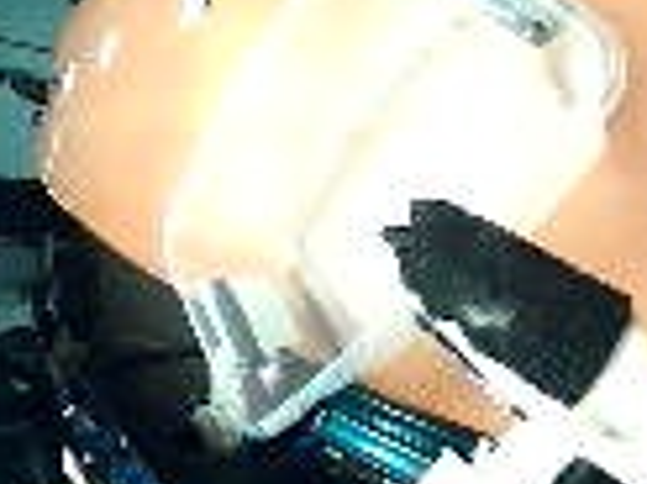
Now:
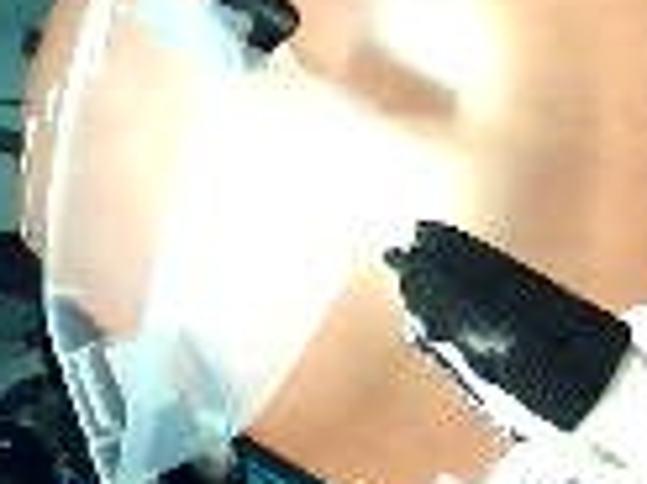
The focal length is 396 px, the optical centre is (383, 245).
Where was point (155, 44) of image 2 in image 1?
[367, 4]
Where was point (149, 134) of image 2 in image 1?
[329, 84]
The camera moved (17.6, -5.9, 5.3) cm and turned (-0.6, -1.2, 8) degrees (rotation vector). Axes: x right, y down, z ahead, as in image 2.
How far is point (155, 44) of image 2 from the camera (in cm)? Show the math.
Same point in image 1: (367, 4)
Lens distortion: too large to triangulate
Estimated depth ~ 32.4 cm
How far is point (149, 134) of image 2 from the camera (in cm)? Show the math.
Same point in image 1: (329, 84)
Lens distortion: too large to triangulate
Estimated depth ~ 38.7 cm
